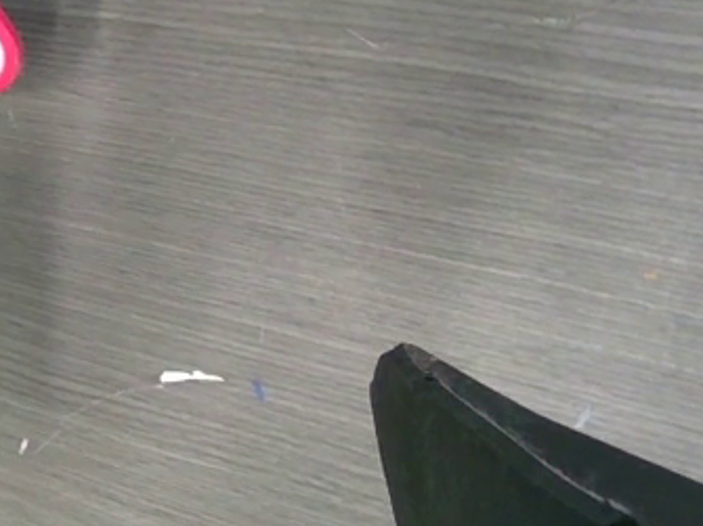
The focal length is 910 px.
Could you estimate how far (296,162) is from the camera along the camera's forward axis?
337 mm

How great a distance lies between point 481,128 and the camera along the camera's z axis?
32.3 centimetres

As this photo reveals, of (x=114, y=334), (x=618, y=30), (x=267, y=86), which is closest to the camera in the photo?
(x=618, y=30)

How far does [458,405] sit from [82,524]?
31.2 centimetres

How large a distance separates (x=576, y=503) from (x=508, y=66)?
0.246 meters

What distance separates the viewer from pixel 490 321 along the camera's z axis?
335 mm

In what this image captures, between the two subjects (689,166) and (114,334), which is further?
(114,334)

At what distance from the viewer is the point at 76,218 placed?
1.176ft

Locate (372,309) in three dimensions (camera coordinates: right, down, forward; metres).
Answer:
(0.006, 0.017, 0.342)

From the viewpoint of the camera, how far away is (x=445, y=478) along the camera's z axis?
0.121 meters

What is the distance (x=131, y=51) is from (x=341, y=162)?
0.302ft

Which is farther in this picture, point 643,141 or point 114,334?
point 114,334

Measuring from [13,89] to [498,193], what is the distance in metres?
0.193

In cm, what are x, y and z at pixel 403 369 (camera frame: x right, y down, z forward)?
(0.7, 1.6, 13.9)

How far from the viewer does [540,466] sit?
0.324ft

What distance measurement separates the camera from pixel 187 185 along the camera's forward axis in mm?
346

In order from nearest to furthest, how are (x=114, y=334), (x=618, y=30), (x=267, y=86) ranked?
(x=618, y=30) → (x=267, y=86) → (x=114, y=334)

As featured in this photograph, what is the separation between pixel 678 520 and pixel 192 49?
285 millimetres

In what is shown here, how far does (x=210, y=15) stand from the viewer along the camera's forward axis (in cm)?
33.3

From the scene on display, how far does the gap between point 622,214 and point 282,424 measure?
0.142 metres

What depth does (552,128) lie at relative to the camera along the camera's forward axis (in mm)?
319

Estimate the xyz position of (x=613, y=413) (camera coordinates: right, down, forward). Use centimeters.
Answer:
(8.5, 5.1, 33.3)
